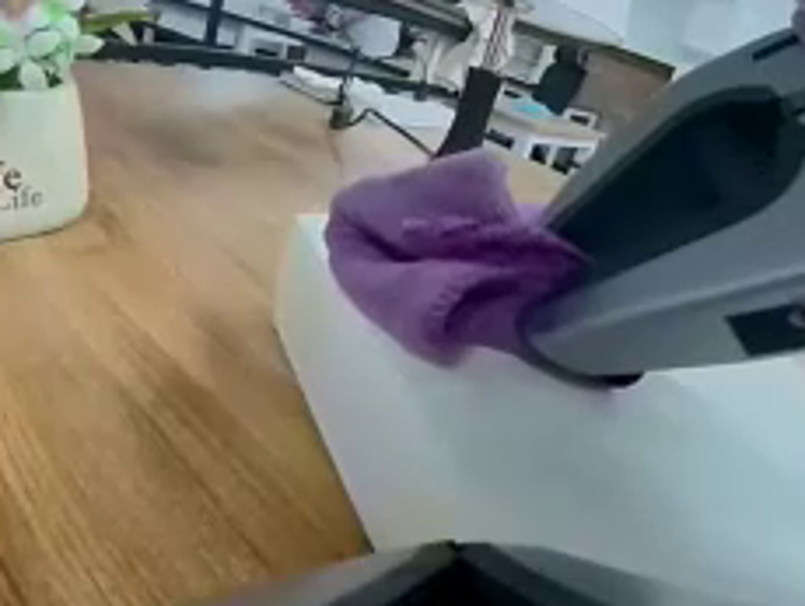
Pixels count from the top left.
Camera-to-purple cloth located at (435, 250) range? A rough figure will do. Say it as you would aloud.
Six inches
